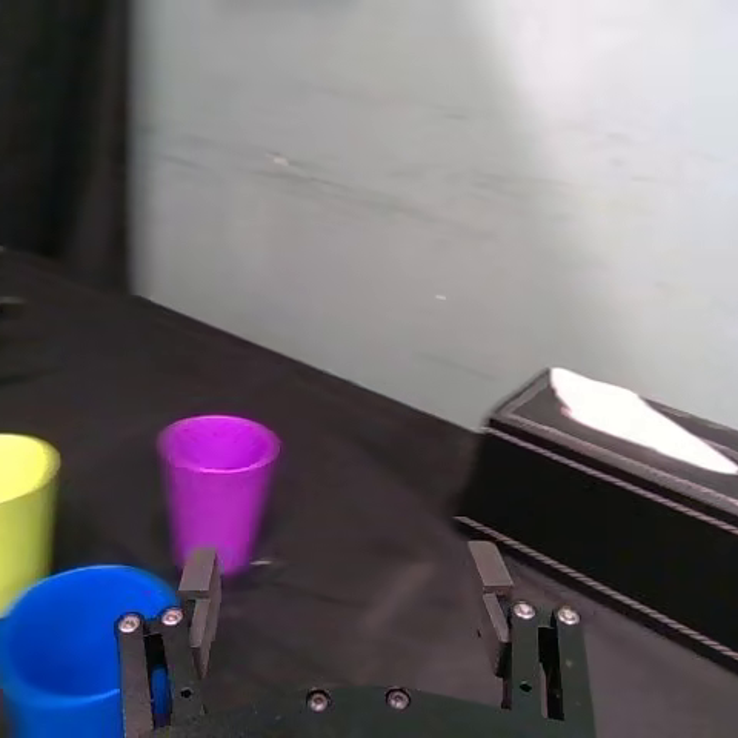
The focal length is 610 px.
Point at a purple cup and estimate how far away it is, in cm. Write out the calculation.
Location: (217, 488)
Edges: (165, 483), (265, 502)
Size in the image = √((265 − 165)² + (502 − 483)²) = 102 px
Real size ≈ 5.9 cm
Depth = focal length × real size ÷ size in the image = 610 × 5.9 ÷ 102 = 35.3 cm
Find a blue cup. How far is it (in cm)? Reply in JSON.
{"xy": [68, 644], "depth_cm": 25.2}
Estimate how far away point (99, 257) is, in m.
1.093
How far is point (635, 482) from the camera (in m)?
0.349
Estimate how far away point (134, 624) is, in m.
0.154
